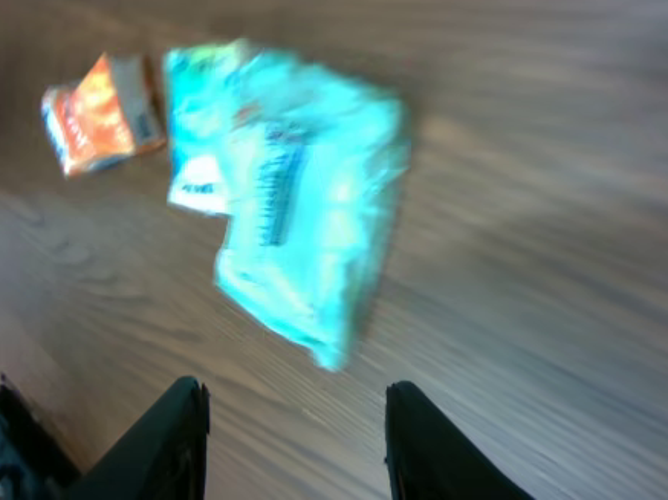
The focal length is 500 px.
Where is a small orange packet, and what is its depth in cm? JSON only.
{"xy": [101, 112], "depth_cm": 26.0}
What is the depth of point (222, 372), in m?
0.282
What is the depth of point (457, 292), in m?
0.193
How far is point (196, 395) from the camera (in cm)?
8.5
